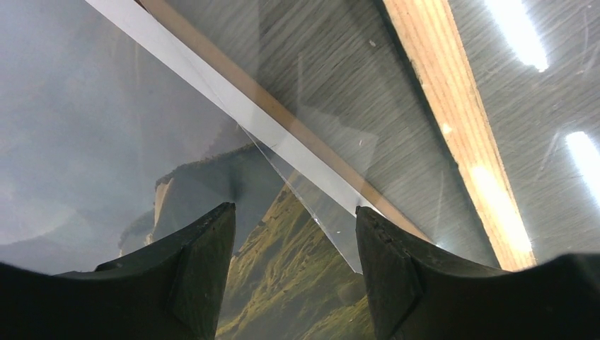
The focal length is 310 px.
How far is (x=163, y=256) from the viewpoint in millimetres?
82

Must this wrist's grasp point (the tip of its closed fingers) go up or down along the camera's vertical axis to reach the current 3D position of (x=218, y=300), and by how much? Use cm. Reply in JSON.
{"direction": "down", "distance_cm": 3.2}

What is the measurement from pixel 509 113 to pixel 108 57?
6.38 inches

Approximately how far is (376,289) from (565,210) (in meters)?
0.12

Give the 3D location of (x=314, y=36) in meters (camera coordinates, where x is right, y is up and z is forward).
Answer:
(0.005, 0.050, 0.112)

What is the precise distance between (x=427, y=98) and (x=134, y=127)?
0.404 ft

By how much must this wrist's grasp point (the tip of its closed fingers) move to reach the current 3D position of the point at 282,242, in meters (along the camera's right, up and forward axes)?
(-0.007, -0.022, 0.023)

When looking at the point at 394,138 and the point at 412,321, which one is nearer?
the point at 412,321

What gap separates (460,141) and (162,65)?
0.13m

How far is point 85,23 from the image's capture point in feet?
0.35

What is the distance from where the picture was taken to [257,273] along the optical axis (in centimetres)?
19.0

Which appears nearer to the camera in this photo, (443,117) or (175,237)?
(175,237)

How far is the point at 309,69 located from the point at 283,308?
6.50 inches

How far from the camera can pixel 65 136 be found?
13.4 centimetres

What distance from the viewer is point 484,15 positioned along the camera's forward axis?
0.11 m

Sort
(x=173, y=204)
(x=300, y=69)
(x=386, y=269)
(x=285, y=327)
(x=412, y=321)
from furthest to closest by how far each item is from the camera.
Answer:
(x=285, y=327) > (x=173, y=204) > (x=300, y=69) > (x=386, y=269) > (x=412, y=321)

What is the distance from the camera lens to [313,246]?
0.569 ft

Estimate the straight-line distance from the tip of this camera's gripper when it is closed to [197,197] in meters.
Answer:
0.05

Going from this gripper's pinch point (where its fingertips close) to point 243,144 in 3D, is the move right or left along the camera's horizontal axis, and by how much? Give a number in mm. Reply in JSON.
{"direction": "left", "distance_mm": 23}

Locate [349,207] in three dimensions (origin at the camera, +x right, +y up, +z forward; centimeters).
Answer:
(2.6, -1.8, 15.6)

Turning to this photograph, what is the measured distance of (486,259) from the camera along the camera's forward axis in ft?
0.60

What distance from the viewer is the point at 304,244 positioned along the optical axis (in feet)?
0.57

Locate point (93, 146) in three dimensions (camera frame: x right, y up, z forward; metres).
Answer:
(-0.093, 0.011, 0.137)

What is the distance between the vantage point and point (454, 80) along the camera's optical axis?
118 millimetres

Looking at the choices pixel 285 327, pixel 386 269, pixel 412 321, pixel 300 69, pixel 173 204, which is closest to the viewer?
pixel 412 321

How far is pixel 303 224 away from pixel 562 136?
12.6 cm
